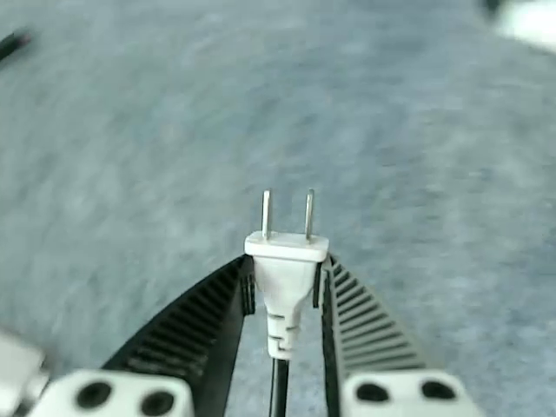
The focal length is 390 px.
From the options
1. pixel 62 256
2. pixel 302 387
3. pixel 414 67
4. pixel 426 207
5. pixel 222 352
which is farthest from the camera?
pixel 302 387

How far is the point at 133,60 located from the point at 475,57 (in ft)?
0.402

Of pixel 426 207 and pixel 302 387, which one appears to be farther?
pixel 302 387

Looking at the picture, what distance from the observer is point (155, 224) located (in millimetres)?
171

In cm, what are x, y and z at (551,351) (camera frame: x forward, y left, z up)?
(18.5, -12.9, -6.7)

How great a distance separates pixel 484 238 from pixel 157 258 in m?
0.141

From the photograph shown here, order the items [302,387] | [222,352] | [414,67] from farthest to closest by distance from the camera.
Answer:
1. [302,387]
2. [414,67]
3. [222,352]

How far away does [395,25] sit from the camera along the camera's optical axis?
13.5 centimetres

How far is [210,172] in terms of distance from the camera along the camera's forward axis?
0.524 ft

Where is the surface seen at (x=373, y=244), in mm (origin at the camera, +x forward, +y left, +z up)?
(168, -41, -15)

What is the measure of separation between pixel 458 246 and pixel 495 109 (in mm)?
57

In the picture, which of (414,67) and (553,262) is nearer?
(414,67)

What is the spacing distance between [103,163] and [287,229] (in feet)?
0.266

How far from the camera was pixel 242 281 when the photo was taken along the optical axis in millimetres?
117

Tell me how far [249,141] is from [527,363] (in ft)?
0.555

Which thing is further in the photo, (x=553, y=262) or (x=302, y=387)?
(x=302, y=387)

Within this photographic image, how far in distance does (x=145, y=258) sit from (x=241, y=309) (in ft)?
0.261

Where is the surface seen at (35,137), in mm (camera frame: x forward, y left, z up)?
(160, 99, 29)

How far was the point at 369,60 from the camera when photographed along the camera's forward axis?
14.0cm

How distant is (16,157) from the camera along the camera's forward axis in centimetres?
16.4

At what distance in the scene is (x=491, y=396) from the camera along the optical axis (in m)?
0.199

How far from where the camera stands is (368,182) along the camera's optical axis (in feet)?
0.516

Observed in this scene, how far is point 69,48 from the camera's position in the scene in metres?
0.146
